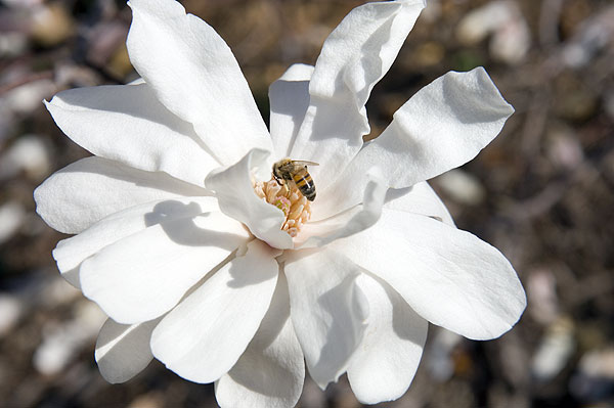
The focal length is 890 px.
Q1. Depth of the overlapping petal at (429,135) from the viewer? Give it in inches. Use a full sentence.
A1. The depth of the overlapping petal at (429,135) is 8.2 in.

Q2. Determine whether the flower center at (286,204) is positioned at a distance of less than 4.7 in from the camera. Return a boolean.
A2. False

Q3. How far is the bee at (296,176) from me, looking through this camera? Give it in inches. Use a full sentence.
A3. Along the camera's viewing axis, the bee at (296,176) is 8.5 in out.

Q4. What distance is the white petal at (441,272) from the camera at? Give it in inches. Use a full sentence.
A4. The white petal at (441,272) has a depth from the camera of 8.1 in.

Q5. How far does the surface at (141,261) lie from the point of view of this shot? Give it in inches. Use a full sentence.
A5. The estimated depth of the surface at (141,261) from the camera is 7.8 in.

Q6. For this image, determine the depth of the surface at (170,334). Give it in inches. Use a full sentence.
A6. The surface at (170,334) sits 7.8 in from the camera.

